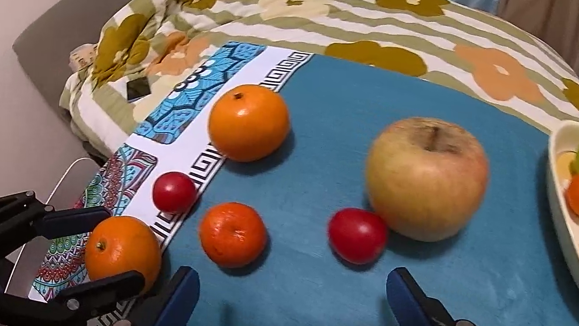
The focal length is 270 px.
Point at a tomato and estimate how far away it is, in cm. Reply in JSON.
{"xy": [357, 236], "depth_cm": 13.9}
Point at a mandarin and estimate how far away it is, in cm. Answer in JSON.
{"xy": [232, 234], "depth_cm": 14.4}
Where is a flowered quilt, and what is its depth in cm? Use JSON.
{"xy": [334, 15], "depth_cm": 71.6}
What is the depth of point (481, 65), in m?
0.51
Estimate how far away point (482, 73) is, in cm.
49.5
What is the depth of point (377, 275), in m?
0.15
